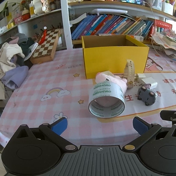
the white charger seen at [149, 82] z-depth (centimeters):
30.4
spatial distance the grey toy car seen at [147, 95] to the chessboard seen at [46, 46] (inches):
22.8
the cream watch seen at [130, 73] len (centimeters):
9.3
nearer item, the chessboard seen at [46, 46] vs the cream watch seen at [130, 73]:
cream watch
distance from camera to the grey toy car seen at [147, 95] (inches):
10.1
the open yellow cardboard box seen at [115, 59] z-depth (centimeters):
32.4
